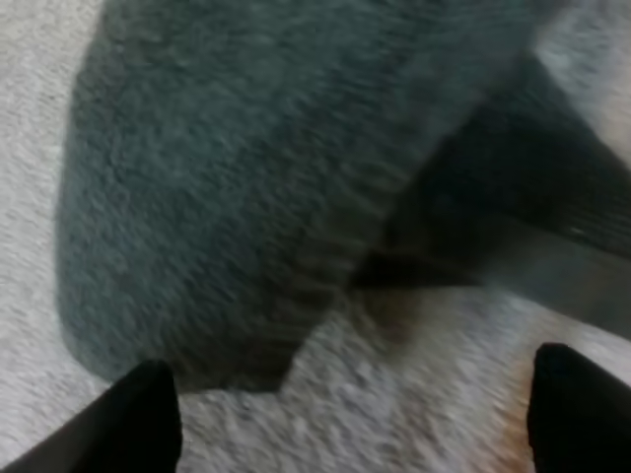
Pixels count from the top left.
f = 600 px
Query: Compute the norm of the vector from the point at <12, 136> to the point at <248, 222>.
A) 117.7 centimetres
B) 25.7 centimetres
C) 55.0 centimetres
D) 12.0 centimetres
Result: D)
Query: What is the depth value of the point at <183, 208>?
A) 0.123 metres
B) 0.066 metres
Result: A)
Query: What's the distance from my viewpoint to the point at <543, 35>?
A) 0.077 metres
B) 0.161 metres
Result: B)
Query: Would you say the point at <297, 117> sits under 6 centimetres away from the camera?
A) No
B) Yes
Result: A)
